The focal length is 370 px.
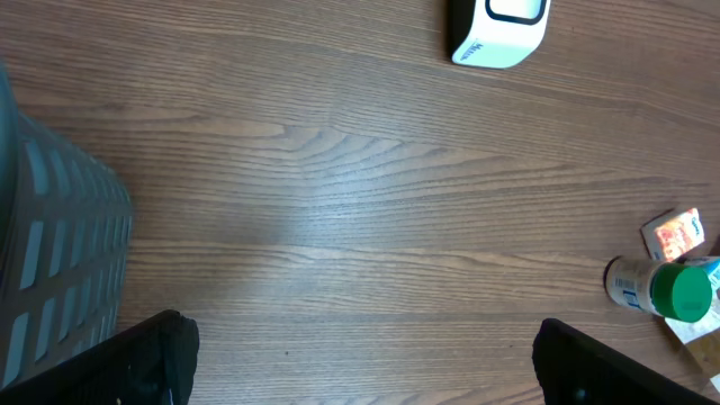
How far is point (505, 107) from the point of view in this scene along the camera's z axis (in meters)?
0.449

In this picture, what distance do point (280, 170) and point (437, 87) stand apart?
0.204m

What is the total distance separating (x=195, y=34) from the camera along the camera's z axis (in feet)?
1.157

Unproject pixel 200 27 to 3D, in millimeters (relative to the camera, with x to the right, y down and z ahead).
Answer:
(-156, -172, 354)

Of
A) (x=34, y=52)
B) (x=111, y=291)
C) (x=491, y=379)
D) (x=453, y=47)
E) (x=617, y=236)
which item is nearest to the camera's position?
(x=111, y=291)

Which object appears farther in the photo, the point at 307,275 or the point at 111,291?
the point at 307,275

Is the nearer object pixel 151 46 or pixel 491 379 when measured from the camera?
pixel 151 46

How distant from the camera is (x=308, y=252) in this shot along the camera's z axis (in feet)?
1.252

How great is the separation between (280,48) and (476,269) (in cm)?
33.0

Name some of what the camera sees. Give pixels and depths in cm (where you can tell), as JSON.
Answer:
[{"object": "dark mesh basket", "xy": [56, 259]}, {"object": "green-lidded jar", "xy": [664, 286], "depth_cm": 41.8}]

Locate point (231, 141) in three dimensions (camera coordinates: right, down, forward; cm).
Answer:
(-12.8, -6.2, 36.1)

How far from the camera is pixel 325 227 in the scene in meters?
0.387

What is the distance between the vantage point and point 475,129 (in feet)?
1.433

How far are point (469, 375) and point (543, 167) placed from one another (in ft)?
0.897

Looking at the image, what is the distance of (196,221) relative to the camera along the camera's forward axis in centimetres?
35.2

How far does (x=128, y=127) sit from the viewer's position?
336 millimetres

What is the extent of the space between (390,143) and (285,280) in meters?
0.186

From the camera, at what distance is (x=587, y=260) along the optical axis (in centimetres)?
48.3
